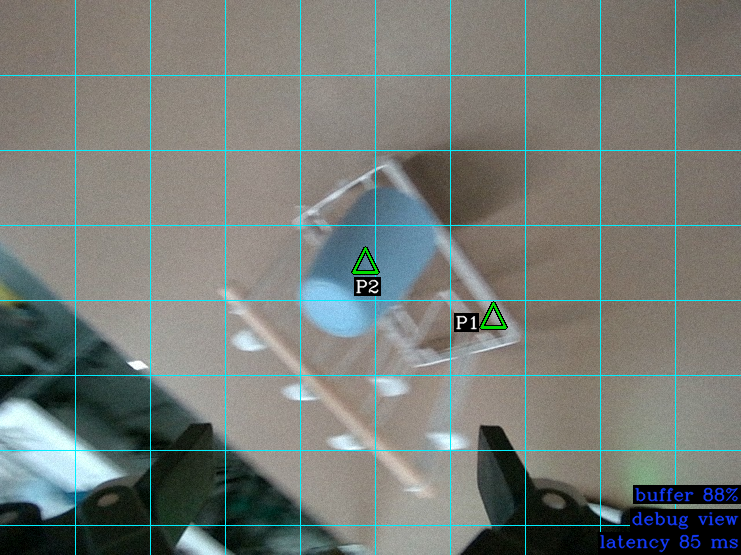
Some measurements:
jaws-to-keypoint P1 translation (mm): right: 133, up: 2, forward: 301
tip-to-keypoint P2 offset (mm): right: 4, up: 64, forward: 143
